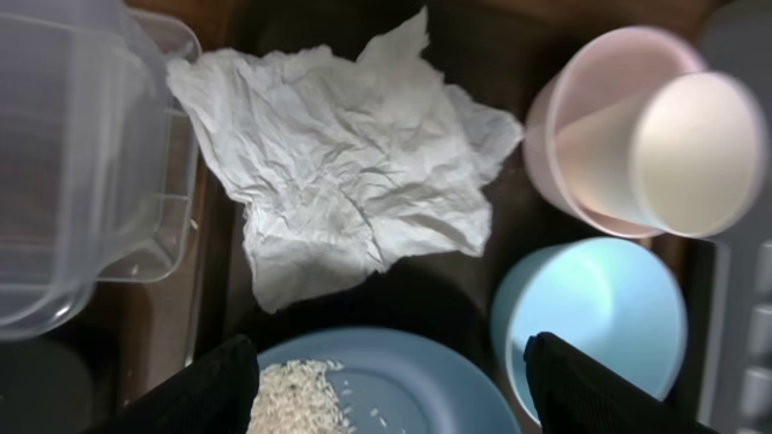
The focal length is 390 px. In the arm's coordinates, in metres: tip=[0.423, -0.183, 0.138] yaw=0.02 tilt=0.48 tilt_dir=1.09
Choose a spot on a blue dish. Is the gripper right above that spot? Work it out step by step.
Blue dish: at (416, 386)
Where the gripper would land: (329, 265)
Error right in the picture ~ 0.054 m
Error up in the picture ~ -0.078 m
Picture right, in the arm's axes = (cos(yaw), sin(yaw)) = (cos(0.02), sin(0.02)) = (1.000, 0.020)
Picture up, in the arm's axes = (-sin(yaw), cos(yaw)) = (-0.020, 1.000)
Move = error right * picture right + error up * picture up = 0.054 * (1.000, 0.020) + (-0.078) * (-0.020, 1.000) = (0.056, -0.077) m
New position = tip + move = (0.423, -0.183) + (0.056, -0.077) = (0.479, -0.260) m
Length of the move = sqrt(0.056**2 + (-0.077)**2) = 0.095 m
Lined up (within 0.02 m)? 0.095 >= 0.02, so no
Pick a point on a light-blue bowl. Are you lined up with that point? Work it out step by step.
Light-blue bowl: at (591, 291)
Where the gripper would land: (329, 265)
Error right in the picture ~ 0.179 m
Error up in the picture ~ -0.023 m
Picture right, in the arm's axes = (cos(yaw), sin(yaw)) = (cos(0.02), sin(0.02)) = (1.000, 0.020)
Picture up, in the arm's axes = (-sin(yaw), cos(yaw)) = (-0.020, 1.000)
Move = error right * picture right + error up * picture up = 0.179 * (1.000, 0.020) + (-0.023) * (-0.020, 1.000) = (0.179, -0.019) m
New position = tip + move = (0.423, -0.183) + (0.179, -0.019) = (0.602, -0.202) m
Length of the move = sqrt(0.179**2 + (-0.019)**2) = 0.180 m
Lined up (within 0.02 m)? 0.180 >= 0.02, so no
